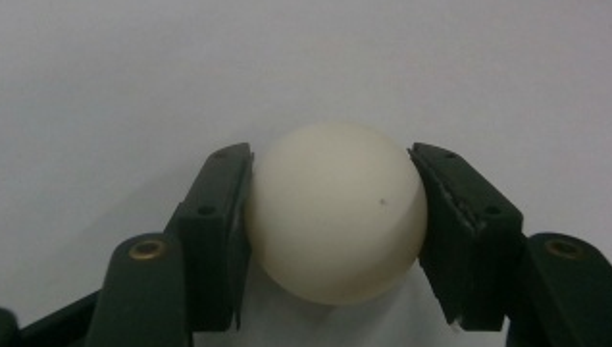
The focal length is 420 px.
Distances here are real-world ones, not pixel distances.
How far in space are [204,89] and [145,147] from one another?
27 mm

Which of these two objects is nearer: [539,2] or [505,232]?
[505,232]

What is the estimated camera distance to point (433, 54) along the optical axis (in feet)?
0.52

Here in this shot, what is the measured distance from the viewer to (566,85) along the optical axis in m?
0.17

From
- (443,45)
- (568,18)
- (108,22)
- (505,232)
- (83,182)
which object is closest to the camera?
(505,232)

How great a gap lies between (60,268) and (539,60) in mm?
182

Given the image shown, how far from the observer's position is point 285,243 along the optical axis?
0.08m

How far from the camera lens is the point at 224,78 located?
0.436 ft

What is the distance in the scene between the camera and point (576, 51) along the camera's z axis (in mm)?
177

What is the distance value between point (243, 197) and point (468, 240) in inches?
1.65

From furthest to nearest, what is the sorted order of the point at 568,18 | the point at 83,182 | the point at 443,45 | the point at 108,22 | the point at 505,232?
the point at 568,18 > the point at 443,45 > the point at 108,22 > the point at 83,182 > the point at 505,232

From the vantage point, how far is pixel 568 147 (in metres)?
0.15

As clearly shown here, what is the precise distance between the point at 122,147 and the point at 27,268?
0.124ft

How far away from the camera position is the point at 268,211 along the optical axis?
0.08 meters

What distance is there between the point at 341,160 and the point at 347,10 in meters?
0.10

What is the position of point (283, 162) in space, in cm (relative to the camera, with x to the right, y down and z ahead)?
(-0.5, -0.2, 8.4)

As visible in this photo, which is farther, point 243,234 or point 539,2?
point 539,2

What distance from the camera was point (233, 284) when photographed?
7.6 cm

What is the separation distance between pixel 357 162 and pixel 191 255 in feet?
0.11

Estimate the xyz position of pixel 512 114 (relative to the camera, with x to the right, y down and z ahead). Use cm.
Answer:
(7.5, -2.1, 15.3)

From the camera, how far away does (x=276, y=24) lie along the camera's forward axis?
14.8 centimetres

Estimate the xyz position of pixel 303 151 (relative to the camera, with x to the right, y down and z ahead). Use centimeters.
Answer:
(-0.1, -0.4, 8.3)
